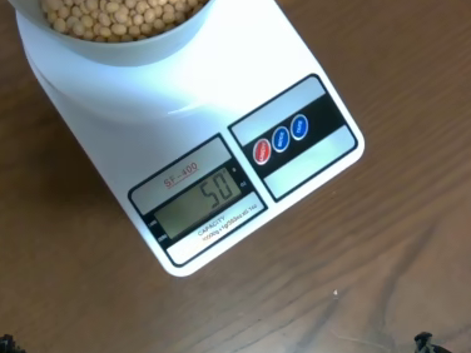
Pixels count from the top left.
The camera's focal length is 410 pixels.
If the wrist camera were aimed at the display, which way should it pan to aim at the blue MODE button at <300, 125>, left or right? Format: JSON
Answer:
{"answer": "right"}
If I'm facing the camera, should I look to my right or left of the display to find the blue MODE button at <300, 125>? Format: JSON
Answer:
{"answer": "left"}
